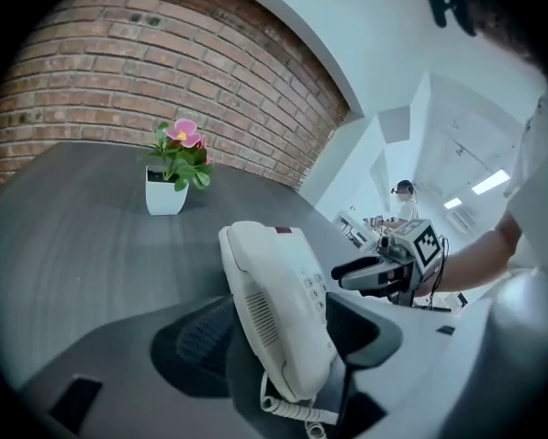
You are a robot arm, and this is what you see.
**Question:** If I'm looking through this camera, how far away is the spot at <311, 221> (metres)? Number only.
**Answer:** 0.567

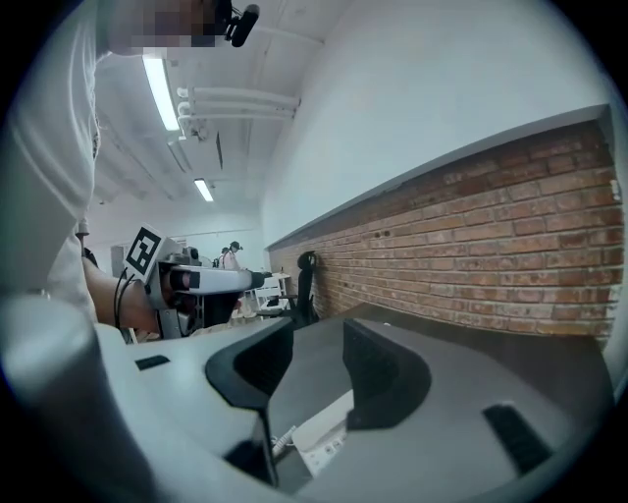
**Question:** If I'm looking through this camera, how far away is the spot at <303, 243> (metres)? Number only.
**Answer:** 1.884

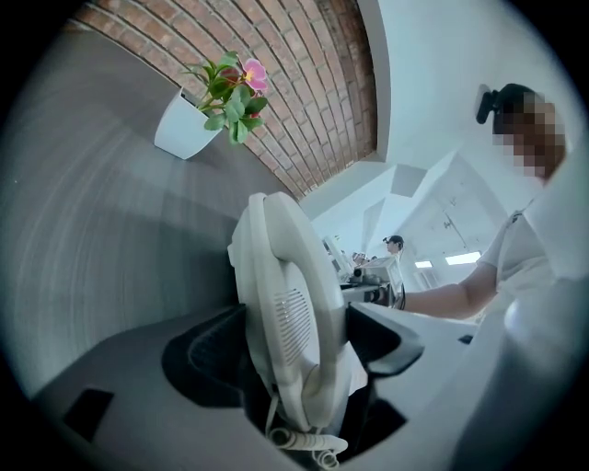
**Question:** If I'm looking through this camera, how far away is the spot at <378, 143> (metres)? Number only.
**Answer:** 0.701

